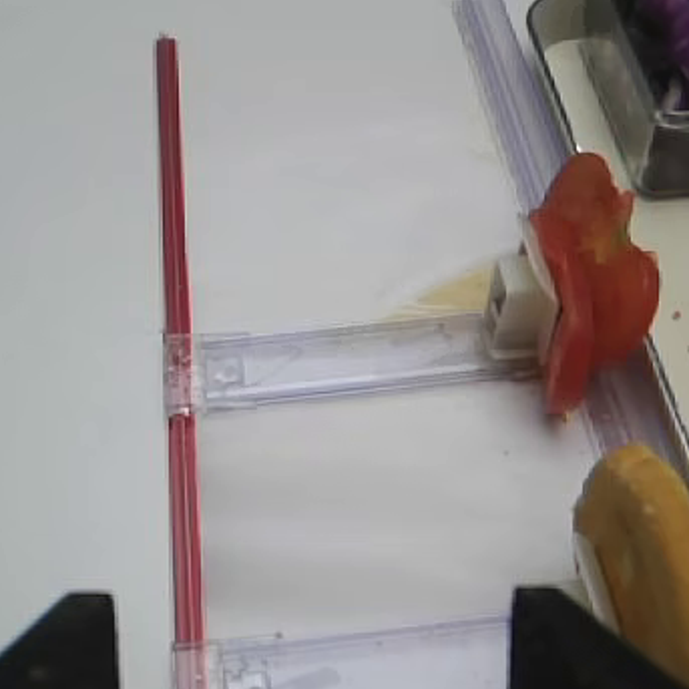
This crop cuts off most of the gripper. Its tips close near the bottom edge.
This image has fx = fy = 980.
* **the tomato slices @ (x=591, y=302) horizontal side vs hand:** Right.
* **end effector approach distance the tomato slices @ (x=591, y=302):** 24.7 cm.
